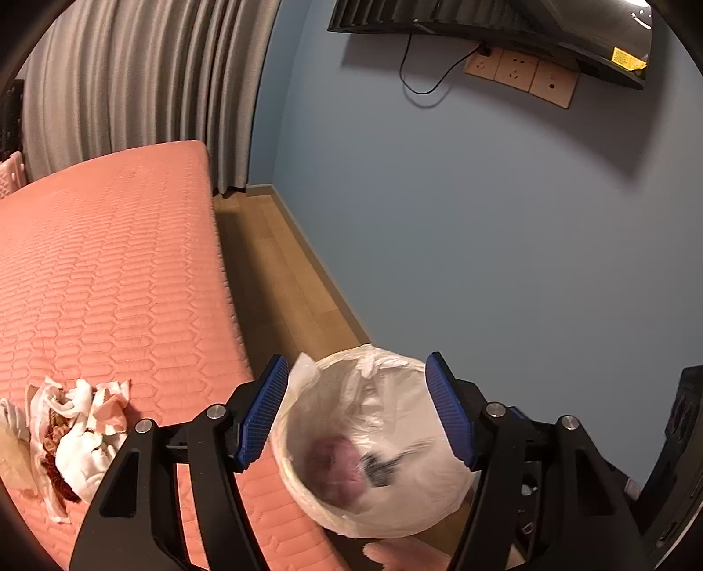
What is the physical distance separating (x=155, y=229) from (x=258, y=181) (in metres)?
1.285

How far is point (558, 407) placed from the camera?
39.9 cm

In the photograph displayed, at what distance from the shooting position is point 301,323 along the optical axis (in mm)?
978

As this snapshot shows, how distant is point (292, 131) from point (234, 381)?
131.3cm

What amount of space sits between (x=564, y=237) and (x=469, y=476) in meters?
0.403

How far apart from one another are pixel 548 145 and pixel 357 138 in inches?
23.94

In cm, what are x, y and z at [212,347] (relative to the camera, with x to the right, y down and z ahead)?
(-18.1, 7.7, 30.5)

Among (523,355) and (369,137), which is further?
(369,137)

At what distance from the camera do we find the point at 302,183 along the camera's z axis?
3.930 feet

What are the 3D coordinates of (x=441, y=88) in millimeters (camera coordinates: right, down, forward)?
(201, -464, 482)

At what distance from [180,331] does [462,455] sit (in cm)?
35.2

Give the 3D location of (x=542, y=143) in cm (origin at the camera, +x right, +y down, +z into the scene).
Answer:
(33.3, -25.6, 34.5)

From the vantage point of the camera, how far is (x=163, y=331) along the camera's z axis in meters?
0.291

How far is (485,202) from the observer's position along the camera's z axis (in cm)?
48.6

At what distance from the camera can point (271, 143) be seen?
1.403m

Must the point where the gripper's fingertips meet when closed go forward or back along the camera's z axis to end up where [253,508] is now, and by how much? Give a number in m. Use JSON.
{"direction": "forward", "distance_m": 0.054}

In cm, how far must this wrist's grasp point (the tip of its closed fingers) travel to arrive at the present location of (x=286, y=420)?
17.7

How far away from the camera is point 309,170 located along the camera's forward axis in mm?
1113

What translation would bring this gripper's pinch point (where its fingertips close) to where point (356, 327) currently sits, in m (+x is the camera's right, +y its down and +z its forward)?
(0.005, 0.112, 0.862)

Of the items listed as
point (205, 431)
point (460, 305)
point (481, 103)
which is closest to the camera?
point (205, 431)

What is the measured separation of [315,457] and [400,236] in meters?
0.576

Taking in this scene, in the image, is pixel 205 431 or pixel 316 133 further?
pixel 316 133

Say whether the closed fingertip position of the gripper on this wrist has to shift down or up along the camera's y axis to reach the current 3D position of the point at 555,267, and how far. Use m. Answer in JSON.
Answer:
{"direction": "up", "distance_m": 0.071}

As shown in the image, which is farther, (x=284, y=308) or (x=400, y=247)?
(x=284, y=308)

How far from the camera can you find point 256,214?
56.15 inches

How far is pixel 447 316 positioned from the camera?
0.640 metres

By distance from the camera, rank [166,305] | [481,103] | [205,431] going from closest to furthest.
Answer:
[205,431] → [166,305] → [481,103]
